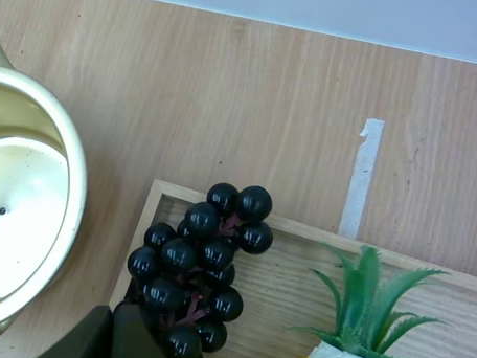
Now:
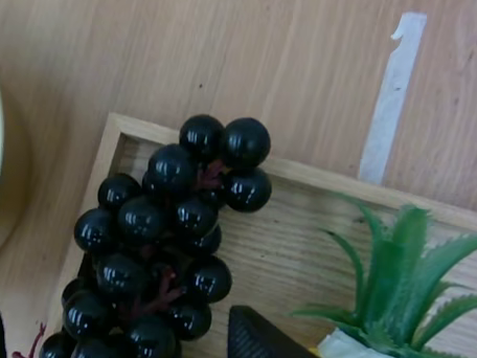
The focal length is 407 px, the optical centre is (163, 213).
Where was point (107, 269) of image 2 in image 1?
[153, 289]
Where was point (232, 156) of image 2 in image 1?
[245, 212]
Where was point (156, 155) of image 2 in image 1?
[191, 209]
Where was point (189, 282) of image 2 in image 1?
[211, 304]
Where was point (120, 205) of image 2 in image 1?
[162, 244]
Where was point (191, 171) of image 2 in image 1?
[216, 221]
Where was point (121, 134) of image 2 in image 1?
[162, 194]
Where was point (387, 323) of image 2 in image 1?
[357, 333]
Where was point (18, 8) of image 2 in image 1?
[85, 101]
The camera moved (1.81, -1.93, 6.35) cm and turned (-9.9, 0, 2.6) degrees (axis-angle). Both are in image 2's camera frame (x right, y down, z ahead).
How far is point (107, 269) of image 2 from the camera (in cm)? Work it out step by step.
Match in image 1: (153, 289)
Lens distortion: small
Without the rotation = (153, 289) rotated by (9.9, 0, -2.6) degrees = (155, 218)
Parallax in y = 218 - 269 = -51 px
Pixels from centre = 218 - 213 = 5 px
Depth = (focal length * move down - pixels from centre * move ahead) / parallax = (407 * (-1.93) - 5 * 6.35) / (-51) = (-785.51 - 31.75) / (-51) = -817.26 / (-51) = 16.0 cm
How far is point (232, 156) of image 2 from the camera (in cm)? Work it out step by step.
Match in image 1: (245, 212)
Lens distortion: small
Without the rotation = (245, 212) rotated by (9.9, 0, -2.6) degrees = (245, 137)
Parallax in y = 137 - 156 = -19 px
Pixels from centre = 137 - 213 = -76 px
Depth = (focal length * move down - pixels from centre * move ahead) / parallax = (407 * (-1.93) - (-76) * 6.35) / (-19) = (-785.51 - (-482.6)) / (-19) = -302.91 / (-19) = 15.9 cm
